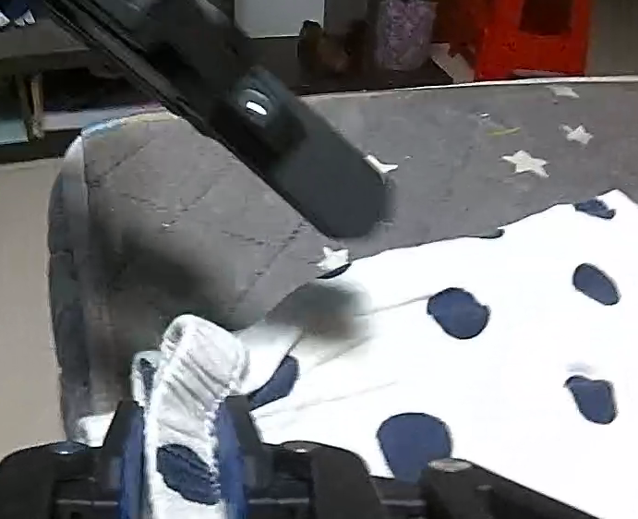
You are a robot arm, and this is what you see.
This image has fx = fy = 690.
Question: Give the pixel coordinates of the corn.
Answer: Not visible

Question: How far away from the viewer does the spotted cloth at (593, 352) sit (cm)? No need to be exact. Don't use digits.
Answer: Twenty-one centimetres

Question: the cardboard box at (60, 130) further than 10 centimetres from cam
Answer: No cardboard box in this image

